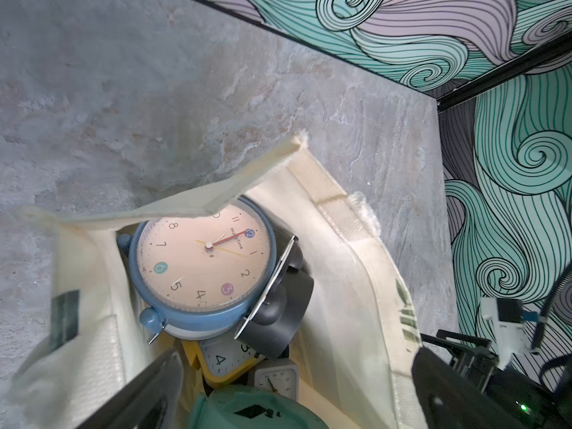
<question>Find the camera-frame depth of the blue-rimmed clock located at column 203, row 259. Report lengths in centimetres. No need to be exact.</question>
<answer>It's roughly 21 centimetres from the lens.</answer>
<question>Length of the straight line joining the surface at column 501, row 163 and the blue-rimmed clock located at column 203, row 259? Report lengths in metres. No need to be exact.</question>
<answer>Roughly 0.78 metres.</answer>
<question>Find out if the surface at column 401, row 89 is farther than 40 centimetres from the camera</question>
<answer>Yes</answer>
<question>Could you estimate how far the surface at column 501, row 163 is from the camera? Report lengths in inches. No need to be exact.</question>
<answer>Around 24 inches.</answer>
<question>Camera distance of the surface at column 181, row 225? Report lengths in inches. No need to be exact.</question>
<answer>Somewhere near 9 inches.</answer>
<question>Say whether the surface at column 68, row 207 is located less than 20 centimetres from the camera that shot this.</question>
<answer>No</answer>
